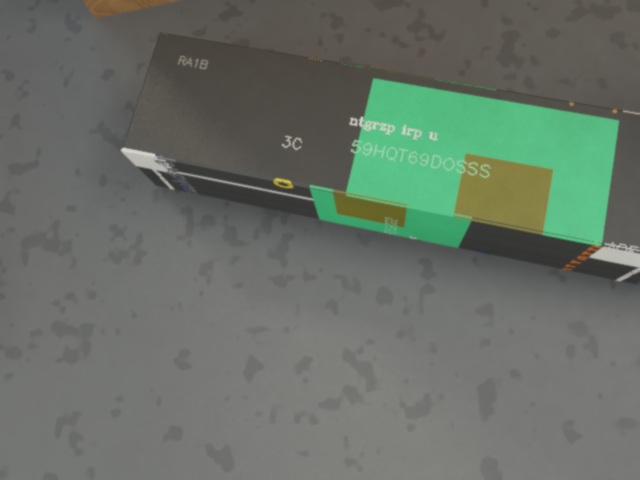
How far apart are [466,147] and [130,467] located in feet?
0.497

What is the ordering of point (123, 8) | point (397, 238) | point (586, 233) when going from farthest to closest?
point (123, 8) > point (397, 238) > point (586, 233)

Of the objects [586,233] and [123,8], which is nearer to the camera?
[586,233]

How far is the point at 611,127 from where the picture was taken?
0.193 meters

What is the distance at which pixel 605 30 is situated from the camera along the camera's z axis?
0.239 metres

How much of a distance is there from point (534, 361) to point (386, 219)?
68 mm

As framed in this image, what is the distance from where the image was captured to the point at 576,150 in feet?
0.629

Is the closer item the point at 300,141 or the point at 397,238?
the point at 300,141

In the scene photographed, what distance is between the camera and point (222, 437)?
0.214 m

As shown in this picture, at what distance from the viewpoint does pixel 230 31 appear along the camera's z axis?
9.98 inches

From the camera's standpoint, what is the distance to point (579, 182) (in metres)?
0.189

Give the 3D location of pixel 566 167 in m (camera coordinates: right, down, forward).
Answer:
(0.073, -0.022, 0.191)

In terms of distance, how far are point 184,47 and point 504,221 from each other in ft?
0.386

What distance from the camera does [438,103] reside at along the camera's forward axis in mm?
200

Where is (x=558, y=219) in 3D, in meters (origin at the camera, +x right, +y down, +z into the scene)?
(0.070, -0.006, 0.187)

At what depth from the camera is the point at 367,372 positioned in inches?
8.49

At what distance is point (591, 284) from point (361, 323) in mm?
79

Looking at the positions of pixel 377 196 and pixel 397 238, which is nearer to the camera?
pixel 377 196

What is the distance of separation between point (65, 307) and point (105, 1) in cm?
12.0

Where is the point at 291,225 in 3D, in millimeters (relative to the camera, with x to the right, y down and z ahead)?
(-10, -5, 231)

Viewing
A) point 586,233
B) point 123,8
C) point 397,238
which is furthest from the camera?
point 123,8

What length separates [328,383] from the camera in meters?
0.216

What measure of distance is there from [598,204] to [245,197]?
11.4 cm
